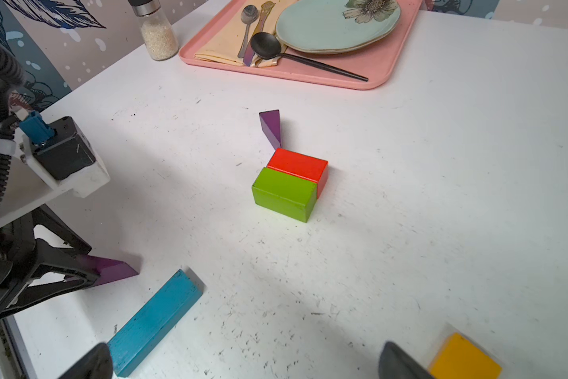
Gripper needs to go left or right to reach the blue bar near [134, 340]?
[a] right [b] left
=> b
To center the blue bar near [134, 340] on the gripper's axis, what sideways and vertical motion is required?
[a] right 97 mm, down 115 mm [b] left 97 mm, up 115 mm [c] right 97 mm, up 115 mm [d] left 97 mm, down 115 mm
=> d
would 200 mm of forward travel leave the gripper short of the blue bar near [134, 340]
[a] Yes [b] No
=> b
